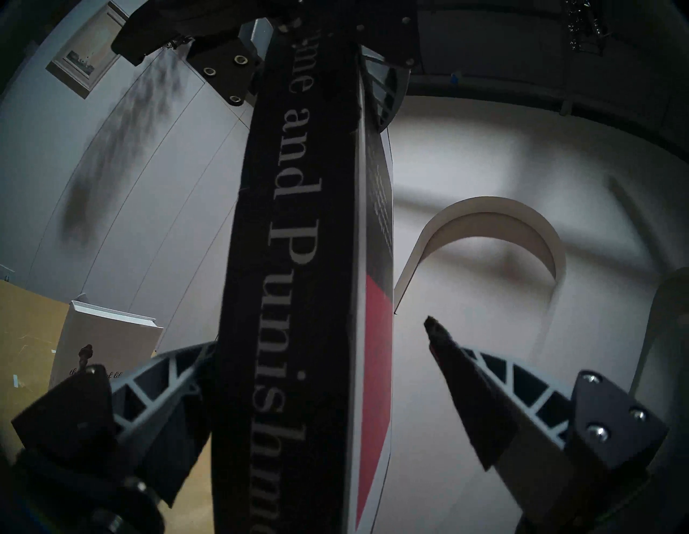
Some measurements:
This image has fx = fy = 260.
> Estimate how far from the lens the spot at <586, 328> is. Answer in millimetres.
1041 millimetres
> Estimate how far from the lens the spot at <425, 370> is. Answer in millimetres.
1464 millimetres
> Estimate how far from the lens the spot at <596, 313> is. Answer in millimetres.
1038 millimetres
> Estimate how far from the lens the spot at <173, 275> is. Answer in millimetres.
2107 millimetres
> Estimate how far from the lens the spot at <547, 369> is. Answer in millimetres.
1063 millimetres
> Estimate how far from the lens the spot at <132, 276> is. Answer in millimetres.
1824 millimetres
